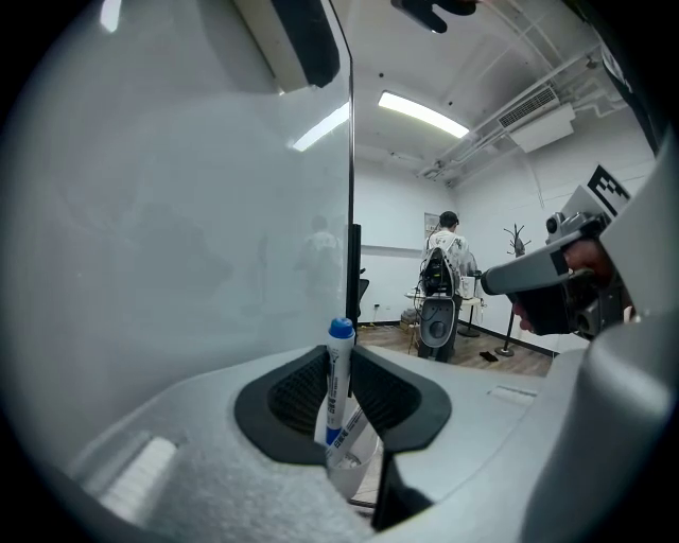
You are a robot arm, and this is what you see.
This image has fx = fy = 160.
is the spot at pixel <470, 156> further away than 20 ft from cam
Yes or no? No.
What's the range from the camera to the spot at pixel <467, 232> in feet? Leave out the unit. 9.2
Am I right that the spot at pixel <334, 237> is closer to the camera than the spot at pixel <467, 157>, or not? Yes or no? Yes.
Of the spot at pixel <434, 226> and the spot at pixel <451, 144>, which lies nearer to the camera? spot at pixel <451, 144>
